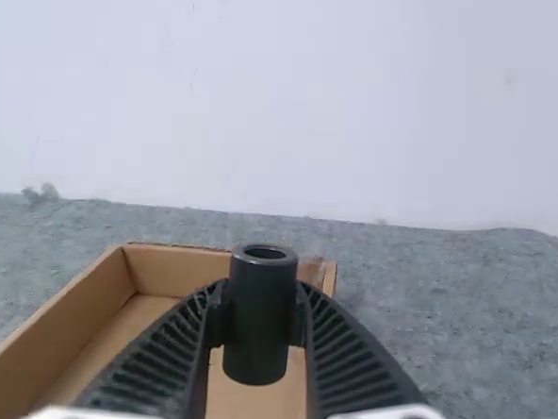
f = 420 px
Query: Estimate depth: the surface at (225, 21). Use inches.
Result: about 15.0 inches
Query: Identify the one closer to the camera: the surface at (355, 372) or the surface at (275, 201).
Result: the surface at (355, 372)
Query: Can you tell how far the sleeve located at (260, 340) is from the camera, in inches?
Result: about 4.7 inches
